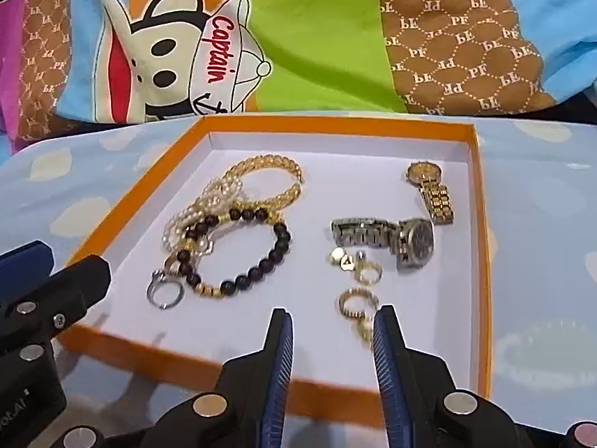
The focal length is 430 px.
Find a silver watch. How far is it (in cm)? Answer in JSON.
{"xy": [407, 240], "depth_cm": 22.0}
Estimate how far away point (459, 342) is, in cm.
18.2
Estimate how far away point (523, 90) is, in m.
0.346
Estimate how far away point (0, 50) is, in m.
0.466
